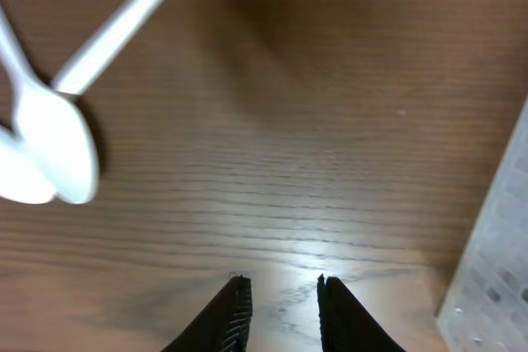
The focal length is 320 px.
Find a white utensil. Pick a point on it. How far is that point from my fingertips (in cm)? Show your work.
Where the fingertips would meet: pixel (278, 294), depth ≈ 9.5 cm
White utensil: pixel (85, 66), depth ≈ 16.5 cm
Forward = object depth - fingertip depth = 16.5 - 9.5 = 7.0 cm
Right of the fingertips ≈ -10.0 cm
Down from the fingertips ≈ -9.2 cm
Distance = √(forward² + right² + down²) = √(7.0² + (-10.0)² + (-9.2)²) = 15.3 cm
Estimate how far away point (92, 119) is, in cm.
17.6
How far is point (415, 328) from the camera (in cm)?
22.1
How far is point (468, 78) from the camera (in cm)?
17.1
